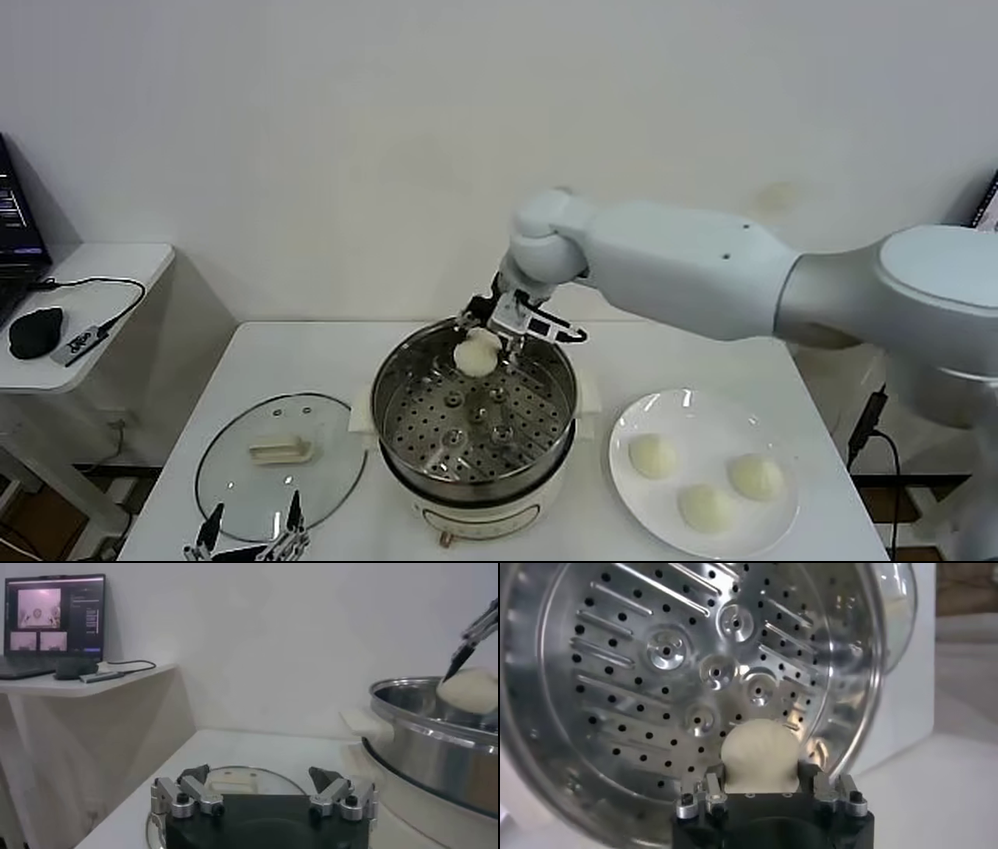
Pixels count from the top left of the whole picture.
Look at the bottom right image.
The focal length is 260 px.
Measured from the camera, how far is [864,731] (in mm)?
264

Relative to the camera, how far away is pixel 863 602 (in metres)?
0.235

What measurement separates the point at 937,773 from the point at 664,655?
617mm

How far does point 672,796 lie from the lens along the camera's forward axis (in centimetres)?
26.8

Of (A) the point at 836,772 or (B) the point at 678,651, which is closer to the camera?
(B) the point at 678,651

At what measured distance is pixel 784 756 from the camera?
0.222m

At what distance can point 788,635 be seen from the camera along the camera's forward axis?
280mm

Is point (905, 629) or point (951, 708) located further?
point (951, 708)

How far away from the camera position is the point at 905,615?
53.8 centimetres

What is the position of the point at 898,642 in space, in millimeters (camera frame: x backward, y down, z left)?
(-548, -147, -317)

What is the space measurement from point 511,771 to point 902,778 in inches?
25.35

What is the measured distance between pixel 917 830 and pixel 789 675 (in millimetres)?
395

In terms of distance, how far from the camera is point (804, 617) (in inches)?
11.18

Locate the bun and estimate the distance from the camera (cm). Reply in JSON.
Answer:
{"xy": [759, 755], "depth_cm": 22.0}

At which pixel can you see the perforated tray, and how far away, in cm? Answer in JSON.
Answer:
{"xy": [687, 679], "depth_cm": 24.6}

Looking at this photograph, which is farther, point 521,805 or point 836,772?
point 836,772

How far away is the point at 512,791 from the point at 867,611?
1.008 feet

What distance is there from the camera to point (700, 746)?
267mm

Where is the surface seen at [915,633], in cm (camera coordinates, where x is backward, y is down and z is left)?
(-56.3, -17.2, -36.6)
